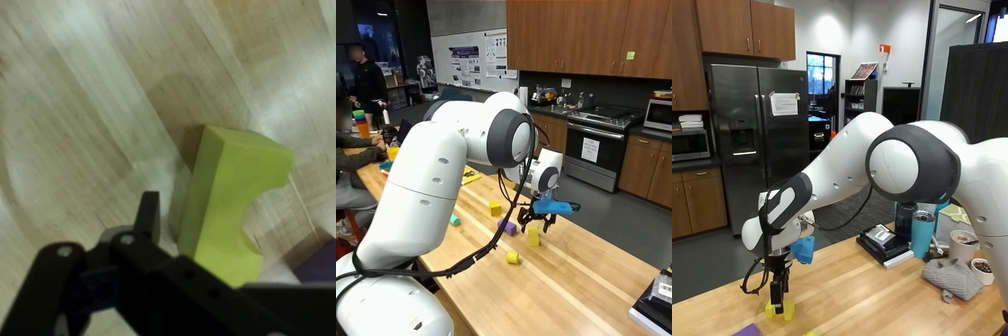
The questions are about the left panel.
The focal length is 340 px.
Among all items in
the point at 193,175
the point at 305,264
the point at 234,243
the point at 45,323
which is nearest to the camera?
the point at 45,323

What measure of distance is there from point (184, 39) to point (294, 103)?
7.2 cm

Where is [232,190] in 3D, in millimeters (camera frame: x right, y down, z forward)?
(31, 11, 162)

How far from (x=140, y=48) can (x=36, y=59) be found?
1.95 inches

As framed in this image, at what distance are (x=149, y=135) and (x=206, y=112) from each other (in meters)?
0.034

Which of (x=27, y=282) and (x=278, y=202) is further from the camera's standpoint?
(x=278, y=202)

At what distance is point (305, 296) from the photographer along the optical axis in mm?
88

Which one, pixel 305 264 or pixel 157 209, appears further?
pixel 305 264

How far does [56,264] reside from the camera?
0.332ft

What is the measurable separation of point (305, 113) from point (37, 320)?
0.171 metres

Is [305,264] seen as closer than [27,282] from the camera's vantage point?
No

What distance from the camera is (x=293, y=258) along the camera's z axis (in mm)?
223

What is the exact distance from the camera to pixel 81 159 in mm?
186

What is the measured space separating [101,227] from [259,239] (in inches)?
3.87

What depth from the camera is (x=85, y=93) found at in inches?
6.92

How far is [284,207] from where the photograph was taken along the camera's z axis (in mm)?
211

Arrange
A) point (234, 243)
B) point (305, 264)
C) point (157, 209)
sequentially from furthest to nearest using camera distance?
point (305, 264) → point (234, 243) → point (157, 209)

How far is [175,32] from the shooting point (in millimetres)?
172

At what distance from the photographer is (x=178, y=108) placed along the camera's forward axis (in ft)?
0.603

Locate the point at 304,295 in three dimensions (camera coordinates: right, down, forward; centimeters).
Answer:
(3.6, 3.4, 8.9)

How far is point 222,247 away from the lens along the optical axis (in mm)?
170

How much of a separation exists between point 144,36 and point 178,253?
0.119 m

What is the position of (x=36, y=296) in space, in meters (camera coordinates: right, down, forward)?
(-0.033, 0.033, 0.089)
